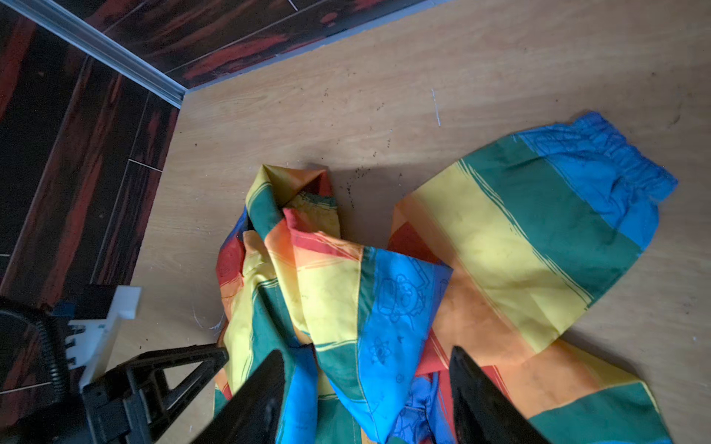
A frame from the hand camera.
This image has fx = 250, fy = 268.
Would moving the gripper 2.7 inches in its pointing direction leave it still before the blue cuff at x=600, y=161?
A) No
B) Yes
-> B
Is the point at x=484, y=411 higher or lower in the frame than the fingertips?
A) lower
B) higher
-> A
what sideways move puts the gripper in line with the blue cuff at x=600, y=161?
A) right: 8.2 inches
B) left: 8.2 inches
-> A
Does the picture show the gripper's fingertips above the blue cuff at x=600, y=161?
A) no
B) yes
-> A
